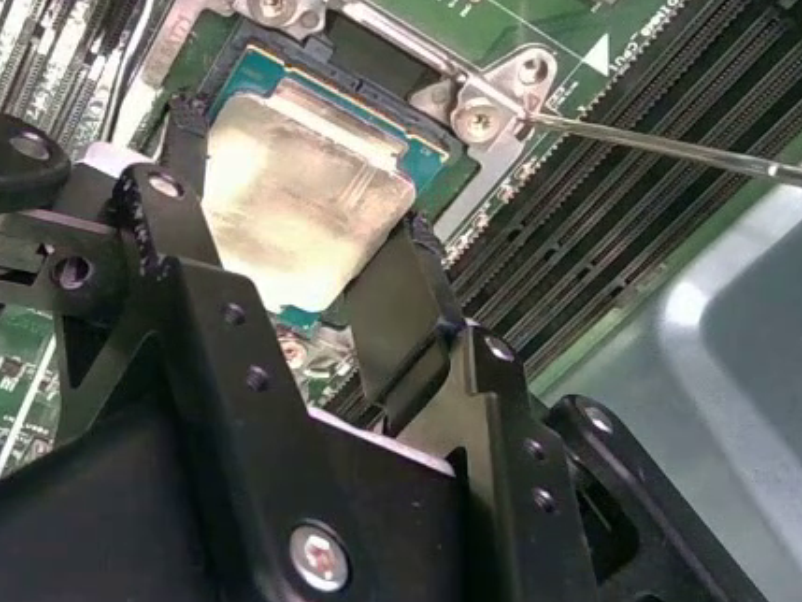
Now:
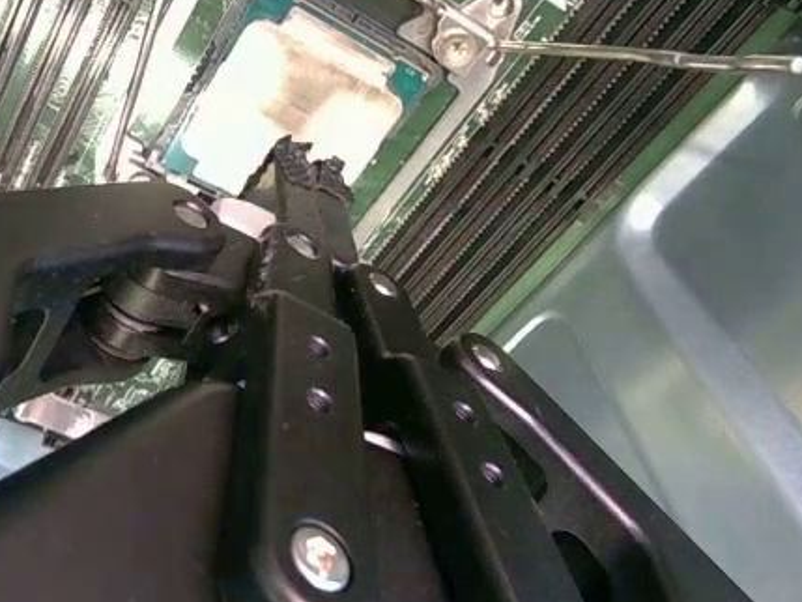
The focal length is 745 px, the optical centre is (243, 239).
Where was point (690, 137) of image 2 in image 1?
[744, 219]
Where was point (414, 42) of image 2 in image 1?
[429, 111]
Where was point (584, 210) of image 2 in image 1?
[622, 296]
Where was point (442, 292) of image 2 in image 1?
hidden
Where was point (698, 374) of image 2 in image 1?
[768, 517]
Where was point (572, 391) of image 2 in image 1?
hidden
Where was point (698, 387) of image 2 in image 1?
[769, 534]
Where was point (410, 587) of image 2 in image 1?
on the gripper
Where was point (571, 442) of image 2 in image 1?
on the gripper
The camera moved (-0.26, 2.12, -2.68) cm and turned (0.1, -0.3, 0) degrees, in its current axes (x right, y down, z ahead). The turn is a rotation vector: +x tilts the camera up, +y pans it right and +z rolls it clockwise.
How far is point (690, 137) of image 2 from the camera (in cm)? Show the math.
In image 1: (744, 219)
Lens distortion: too large to triangulate
Estimated depth ≈ 18.7 cm
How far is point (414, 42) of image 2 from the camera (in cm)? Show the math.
In image 1: (429, 111)
Lens distortion: small
With the camera's turn undone = (429, 111) rotated by (-0.1, 0.3, 0) degrees = (433, 112)
Shift in y = 112 − 42 = 70 px
Pixels from centre = 112 − 239 = -127 px
Depth = (focal length × move down − pixels from centre × move ahead) ÷ shift = (745 × 2.12 − (-127) × (-2.68)) ÷ 70 = (1579.4 − 340.36) ÷ 70 = 1239.04 ÷ 70 = 17.7 cm
